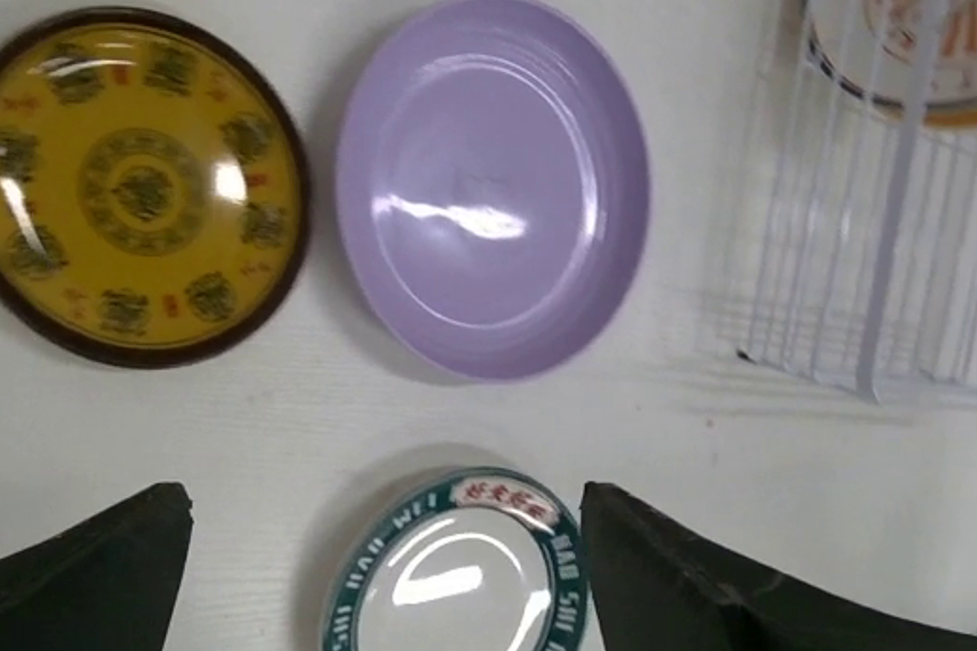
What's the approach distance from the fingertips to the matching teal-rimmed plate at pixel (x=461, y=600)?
The matching teal-rimmed plate at pixel (x=461, y=600) is 0.109m ahead.
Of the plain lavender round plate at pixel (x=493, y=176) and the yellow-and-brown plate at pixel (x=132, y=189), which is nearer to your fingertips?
The closer one is the yellow-and-brown plate.
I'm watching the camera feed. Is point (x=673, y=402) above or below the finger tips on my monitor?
Point (x=673, y=402) appears above the finger tips in the image.
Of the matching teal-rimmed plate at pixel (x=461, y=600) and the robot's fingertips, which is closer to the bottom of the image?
The matching teal-rimmed plate at pixel (x=461, y=600) is closer to the bottom edge than the robot's fingertips.
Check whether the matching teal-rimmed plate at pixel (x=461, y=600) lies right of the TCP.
yep
